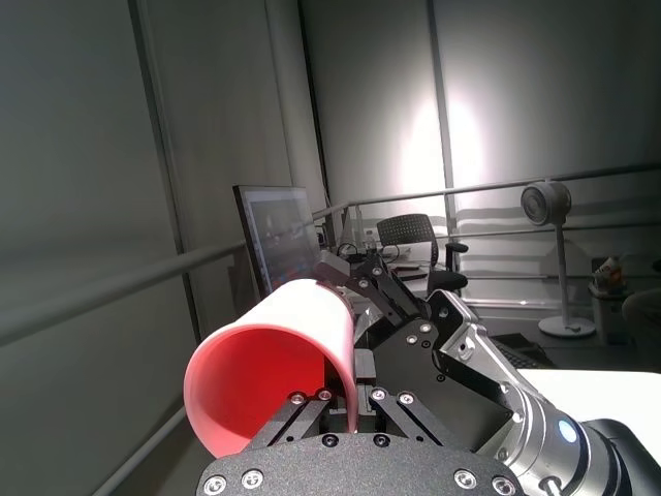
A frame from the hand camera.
Camera distance of the monitor near x=277, y=235, in m? 1.25 m.
Report the depth value at the spot at pixel x=486, y=285. Use m. 3.18 m.
Please identify which of the horizontal rail near x=493, y=186 and the pedestal fan near x=545, y=204 is nearest the camera. The pedestal fan.
Which object lies further away from the lens, the spot at pixel x=529, y=134 or the spot at pixel x=331, y=179? The spot at pixel x=331, y=179.
Nearer to camera: the spot at pixel x=553, y=416, or the spot at pixel x=146, y=371? The spot at pixel x=553, y=416.
distance from camera to the spot at pixel x=128, y=464, in m? 0.81 m.
How far from the camera would you say the spot at pixel x=539, y=302 is, in m? 3.07 m.
